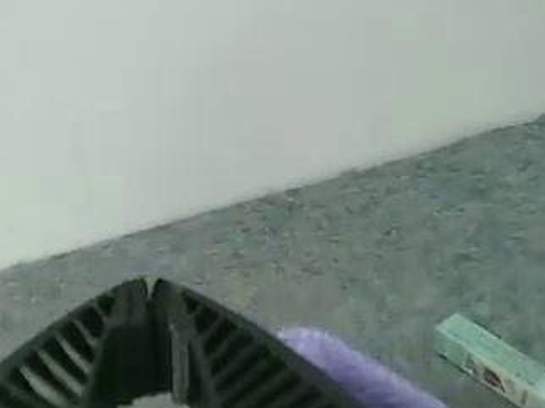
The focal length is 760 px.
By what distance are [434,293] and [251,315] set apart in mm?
87

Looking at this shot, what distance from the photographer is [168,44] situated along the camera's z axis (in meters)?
0.42

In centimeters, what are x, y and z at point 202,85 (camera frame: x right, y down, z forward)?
(-4.1, -6.9, 43.8)

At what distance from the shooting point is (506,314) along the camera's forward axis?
1.194 ft

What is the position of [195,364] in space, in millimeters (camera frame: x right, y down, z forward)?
(-11, 23, 111)

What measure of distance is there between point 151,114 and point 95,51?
0.171 feet

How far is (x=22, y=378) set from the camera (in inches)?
4.06

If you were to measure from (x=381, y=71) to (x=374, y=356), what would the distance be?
193 mm

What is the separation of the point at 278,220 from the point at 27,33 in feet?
0.54

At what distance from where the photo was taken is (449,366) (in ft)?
1.13

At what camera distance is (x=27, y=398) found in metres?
0.10

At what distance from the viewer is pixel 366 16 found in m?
0.44

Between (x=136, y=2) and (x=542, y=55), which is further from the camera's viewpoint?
(x=542, y=55)

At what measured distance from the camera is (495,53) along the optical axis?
48.9cm

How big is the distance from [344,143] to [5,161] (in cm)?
20.8

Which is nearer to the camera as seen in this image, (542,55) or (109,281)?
(109,281)

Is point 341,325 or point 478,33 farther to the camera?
point 478,33

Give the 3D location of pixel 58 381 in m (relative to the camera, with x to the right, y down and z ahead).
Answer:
(-0.030, 0.025, 0.105)

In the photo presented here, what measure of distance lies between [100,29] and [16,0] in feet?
0.15

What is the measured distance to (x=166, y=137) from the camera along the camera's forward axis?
0.45 metres

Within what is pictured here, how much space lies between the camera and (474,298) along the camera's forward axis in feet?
1.22
